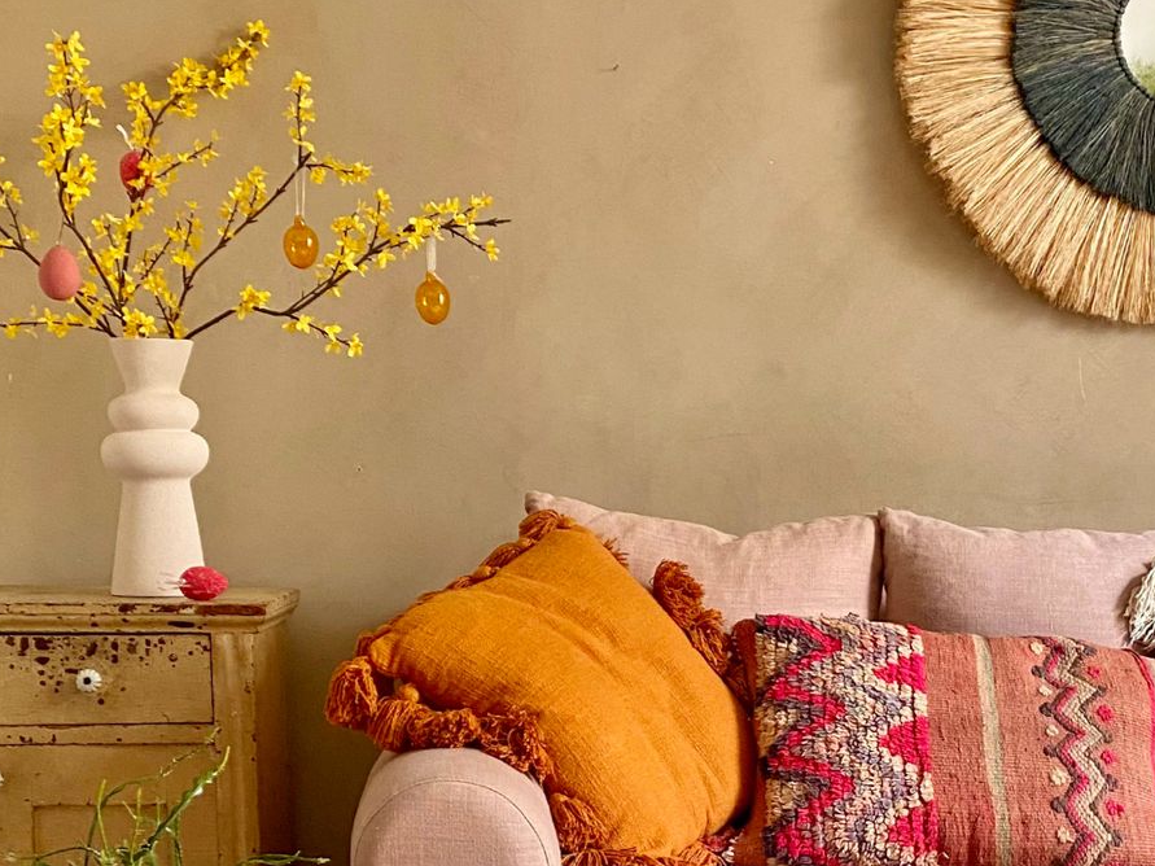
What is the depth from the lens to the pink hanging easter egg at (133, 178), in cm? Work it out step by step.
Edges: (131, 149), (136, 200)
Real size across the line of sight ≈ 8.3 cm
Size in the image = √((136 - 131)² + (200 - 149)²) = 51 px
Focal length ≈ 1420 px
Distance from the camera = focal length × real size / size in the image = 1420 × 8.3 / 51 = 231.1 cm
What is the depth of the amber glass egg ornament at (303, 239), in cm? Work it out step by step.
Edges: (300, 216), (300, 270)
Real size across the line of sight ≈ 8.6 cm
Size in the image = 270 - 216 = 54 px
Distance from the camera = focal length × real size / size in the image = 1420 × 8.6 / 54 = 226.1 cm
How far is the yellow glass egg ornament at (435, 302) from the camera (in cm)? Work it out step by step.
Edges: (432, 274), (432, 325)
Real size across the line of sight ≈ 8.3 cm
Size in the image = 325 - 274 = 51 px
Distance from the camera = focal length × real size / size in the image = 1420 × 8.3 / 51 = 231.1 cm
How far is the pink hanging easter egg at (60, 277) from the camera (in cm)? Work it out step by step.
Edges: (60, 244), (60, 302)
Real size across the line of sight ≈ 8.9 cm
Size in the image = 302 - 244 = 58 px
Distance from the camera = focal length × real size / size in the image = 1420 × 8.9 / 58 = 217.9 cm
